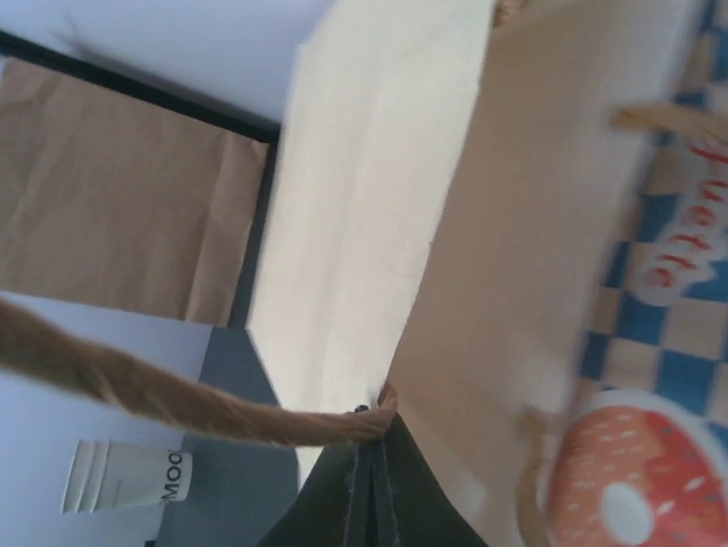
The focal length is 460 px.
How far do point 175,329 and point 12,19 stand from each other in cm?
46.0

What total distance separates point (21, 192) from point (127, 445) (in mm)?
341

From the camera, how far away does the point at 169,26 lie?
1.268ft

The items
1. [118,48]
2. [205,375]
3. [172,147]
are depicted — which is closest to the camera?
[118,48]

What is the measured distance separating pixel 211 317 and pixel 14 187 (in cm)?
26.3

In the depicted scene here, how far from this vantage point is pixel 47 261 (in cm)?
50.9

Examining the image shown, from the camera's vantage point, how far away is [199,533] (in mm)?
524

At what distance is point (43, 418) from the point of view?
687mm

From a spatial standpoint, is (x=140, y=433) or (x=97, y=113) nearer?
(x=97, y=113)

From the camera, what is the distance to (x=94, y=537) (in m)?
0.752

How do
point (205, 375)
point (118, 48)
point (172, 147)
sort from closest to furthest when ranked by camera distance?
1. point (118, 48)
2. point (172, 147)
3. point (205, 375)

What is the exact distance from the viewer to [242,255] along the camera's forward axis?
624 millimetres

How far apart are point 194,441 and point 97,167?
0.391m

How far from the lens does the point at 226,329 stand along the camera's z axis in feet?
2.064

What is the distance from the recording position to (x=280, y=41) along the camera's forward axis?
0.351 metres

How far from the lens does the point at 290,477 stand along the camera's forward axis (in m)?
0.347

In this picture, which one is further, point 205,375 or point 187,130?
point 205,375

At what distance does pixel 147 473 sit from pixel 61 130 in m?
0.436

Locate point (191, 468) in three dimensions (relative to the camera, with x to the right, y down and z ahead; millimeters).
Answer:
(-238, 268, 619)

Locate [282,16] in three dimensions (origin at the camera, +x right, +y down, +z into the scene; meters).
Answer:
(-0.056, -0.176, 0.309)

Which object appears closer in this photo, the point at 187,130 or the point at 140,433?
the point at 187,130

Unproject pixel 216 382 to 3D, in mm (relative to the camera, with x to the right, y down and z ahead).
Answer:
(-199, 147, 610)

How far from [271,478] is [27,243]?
1.257 ft
